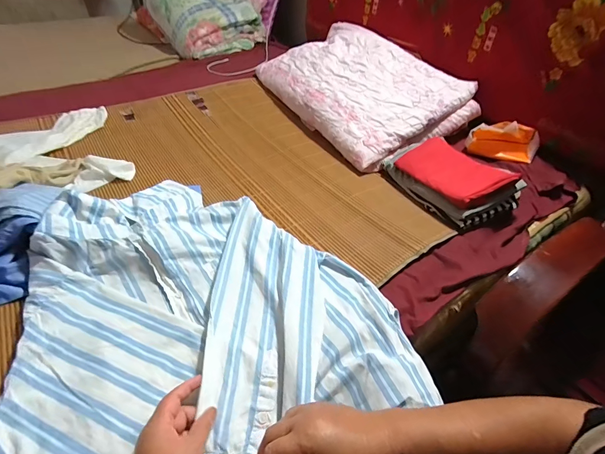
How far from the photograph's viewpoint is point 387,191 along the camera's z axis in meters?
0.813

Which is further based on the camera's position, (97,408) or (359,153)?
(359,153)

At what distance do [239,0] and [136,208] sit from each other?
1241mm

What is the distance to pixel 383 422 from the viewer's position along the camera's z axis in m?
0.346

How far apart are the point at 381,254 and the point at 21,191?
0.646 meters

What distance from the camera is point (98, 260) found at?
0.565 m

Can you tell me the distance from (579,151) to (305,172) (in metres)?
0.727

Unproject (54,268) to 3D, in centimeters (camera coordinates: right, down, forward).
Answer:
(-39.2, 6.5, 53.0)

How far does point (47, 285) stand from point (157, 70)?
40.88 inches

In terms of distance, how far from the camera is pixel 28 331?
1.528 feet

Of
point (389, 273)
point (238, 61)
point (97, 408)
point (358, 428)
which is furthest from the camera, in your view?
point (238, 61)

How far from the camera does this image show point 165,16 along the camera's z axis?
1.361 m

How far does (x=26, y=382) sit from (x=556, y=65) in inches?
46.55

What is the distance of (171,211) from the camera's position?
0.642m

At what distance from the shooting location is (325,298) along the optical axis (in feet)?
1.822

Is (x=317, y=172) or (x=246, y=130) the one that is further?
(x=246, y=130)

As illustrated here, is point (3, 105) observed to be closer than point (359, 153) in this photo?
No

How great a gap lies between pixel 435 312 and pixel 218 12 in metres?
1.413

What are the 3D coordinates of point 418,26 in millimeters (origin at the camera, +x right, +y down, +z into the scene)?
(370, -639, 1069)

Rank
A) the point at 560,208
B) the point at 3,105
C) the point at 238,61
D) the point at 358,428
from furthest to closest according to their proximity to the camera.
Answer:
the point at 238,61
the point at 3,105
the point at 560,208
the point at 358,428

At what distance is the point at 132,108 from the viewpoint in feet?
3.417

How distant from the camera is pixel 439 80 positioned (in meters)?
0.975

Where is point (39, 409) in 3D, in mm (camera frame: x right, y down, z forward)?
(-318, 221, 406)
